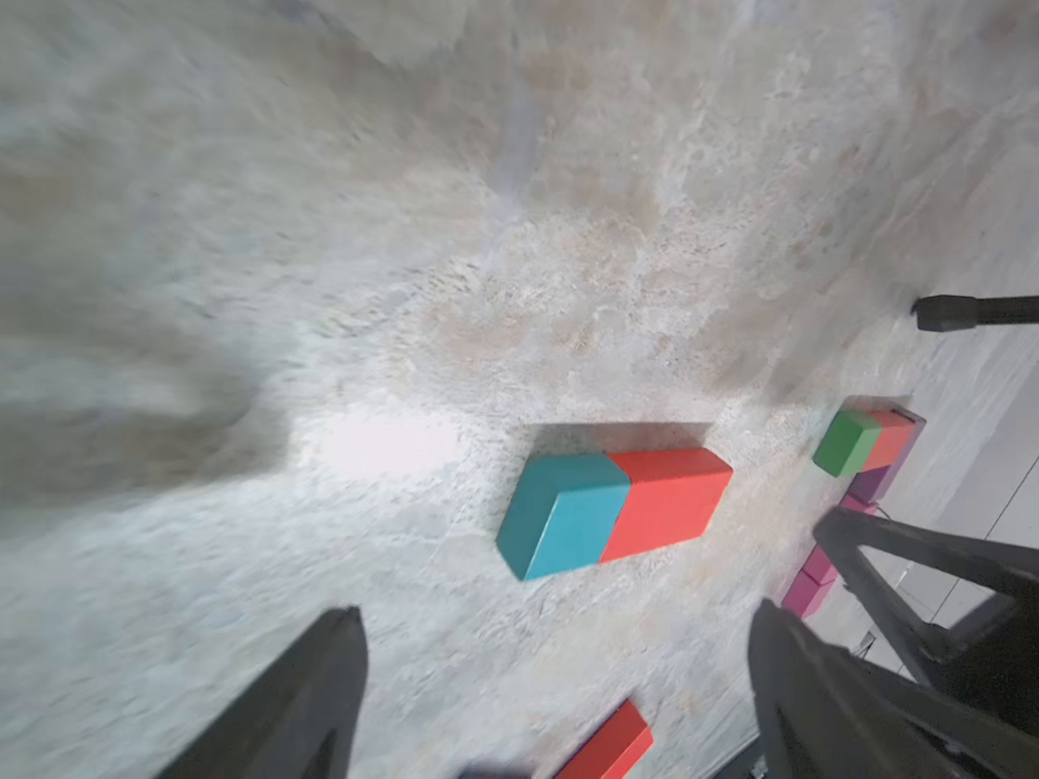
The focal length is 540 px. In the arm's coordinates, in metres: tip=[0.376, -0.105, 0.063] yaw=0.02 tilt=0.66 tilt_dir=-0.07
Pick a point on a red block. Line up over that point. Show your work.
Red block: pixel (680, 481)
Spot straight below the gripper: (439, 465)
Offset right in the picture ≈ 0.072 m
Offset up in the picture ≈ -0.036 m
Picture right, in the arm's axes = (cos(yaw), sin(yaw)) = (cos(0.02), sin(0.02)) = (1.000, 0.020)
Picture up, in the arm's axes = (-sin(yaw), cos(yaw)) = (-0.020, 1.000)
Move = offset right · picture right + offset up · picture up = 0.072 · (1.000, 0.020) + (-0.036) · (-0.020, 1.000) = (0.073, -0.035) m
Target = tip + move = (0.376, -0.105) + (0.073, -0.035) = (0.449, -0.140) m
Length of the move = √(0.073² + (-0.035)²) = 0.081 m
Lined up to begin with (within 0.02 m)? 0.081 ≥ 0.02, so no
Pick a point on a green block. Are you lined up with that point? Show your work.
Green block: pixel (850, 437)
Spot straight below the gripper: (439, 465)
Offset right in the picture ≈ 0.212 m
Offset up in the picture ≈ -0.094 m (measured parallel to the ground, though from here the point appears above the landing spot)
Picture right, in the arm's axes = (cos(yaw), sin(yaw)) = (cos(0.02), sin(0.02)) = (1.000, 0.020)
Picture up, in the arm's axes = (-sin(yaw), cos(yaw)) = (-0.020, 1.000)
Move = offset right · picture right + offset up · picture up = 0.212 · (1.000, 0.020) + (-0.094) · (-0.020, 1.000) = (0.214, -0.090) m
Target = tip + move = (0.376, -0.105) + (0.214, -0.090) = (0.590, -0.195) m
Length of the move = √(0.214² + (-0.090)²) = 0.232 m
Lined up (within 0.02 m)? 0.232 ≥ 0.02, so no
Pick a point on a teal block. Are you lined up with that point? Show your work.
Teal block: pixel (569, 497)
Spot straight below the gripper: (439, 465)
Offset right in the picture ≈ 0.027 m
Offset up in the picture ≈ -0.016 m
Picture right, in the arm's axes = (cos(yaw), sin(yaw)) = (cos(0.02), sin(0.02)) = (1.000, 0.020)
Picture up, in the arm's axes = (-sin(yaw), cos(yaw)) = (-0.020, 1.000)
Move = offset right · picture right + offset up · picture up = 0.027 · (1.000, 0.020) + (-0.016) · (-0.020, 1.000) = (0.027, -0.015) m
Target = tip + move = (0.376, -0.105) + (0.027, -0.015) = (0.403, -0.120) m
Length of the move = √(0.027² + (-0.015)²) = 0.031 m
Lined up (within 0.02 m)? 0.031 ≥ 0.02, so no
